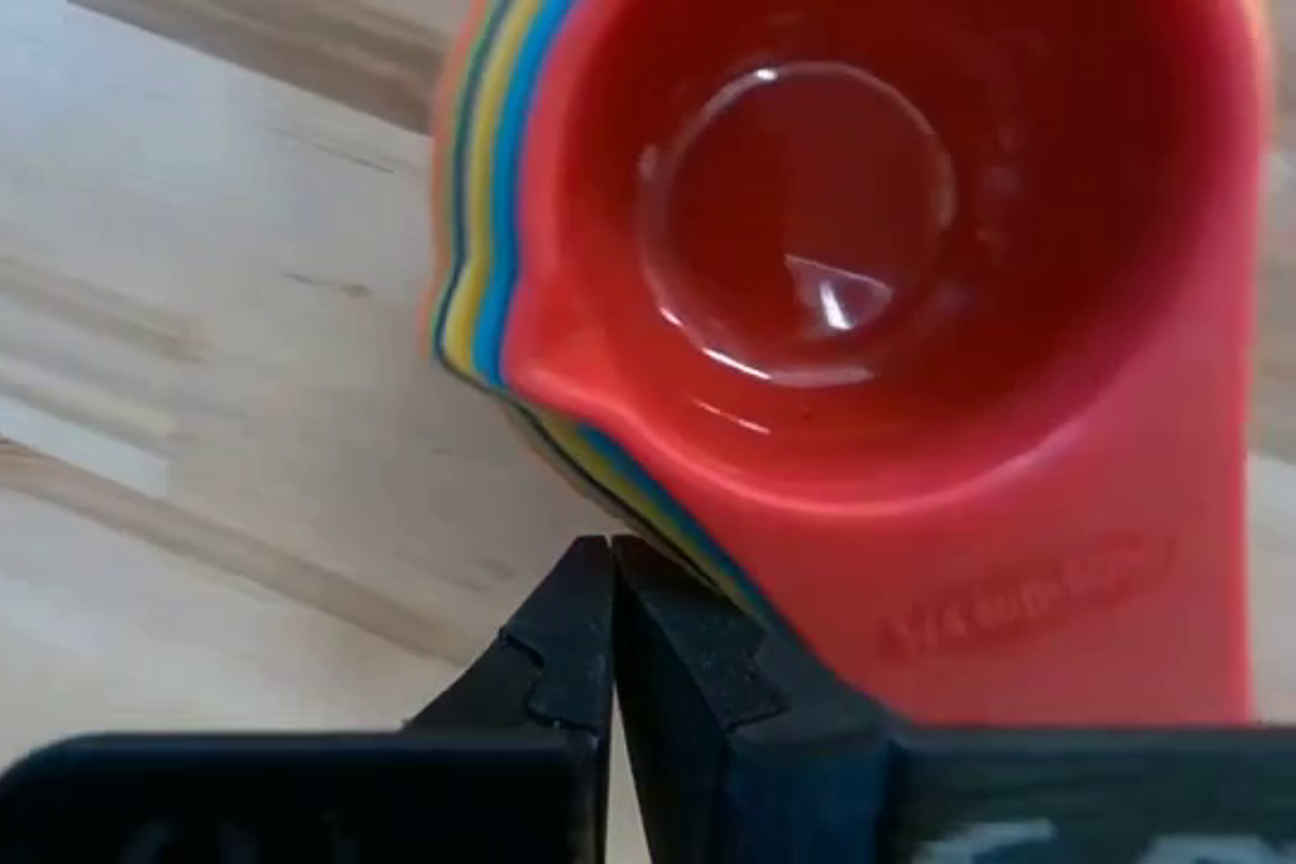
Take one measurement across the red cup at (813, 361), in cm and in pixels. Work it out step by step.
Physical size ≈ 8.1 cm
Endpoints: (507, 361), (1246, 361)
Size in the image = 1246 - 507 = 739 px
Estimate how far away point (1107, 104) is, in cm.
9.1
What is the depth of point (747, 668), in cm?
6.7
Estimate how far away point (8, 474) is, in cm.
16.8
